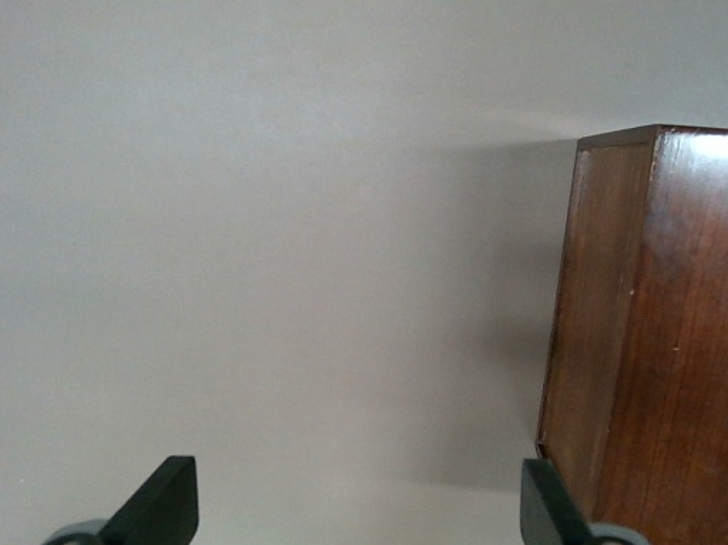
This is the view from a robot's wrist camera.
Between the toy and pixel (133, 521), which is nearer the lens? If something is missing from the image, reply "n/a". n/a
Where in the image do you see the box, and how far from the camera (in cm)? If something is missing from the image, reply "n/a". (703, 359), 37.2 centimetres
